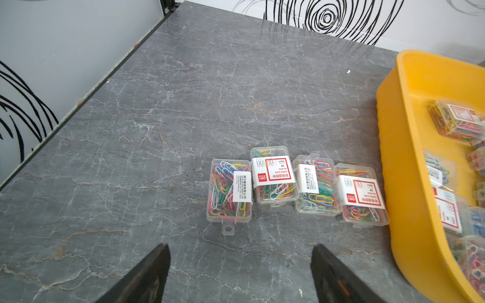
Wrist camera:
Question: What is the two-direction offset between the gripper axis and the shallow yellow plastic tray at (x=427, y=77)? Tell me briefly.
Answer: You'd move 12.8 in to the right and 2.6 in up.

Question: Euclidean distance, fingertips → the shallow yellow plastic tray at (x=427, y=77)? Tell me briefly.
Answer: I'd put it at 16.5 in.

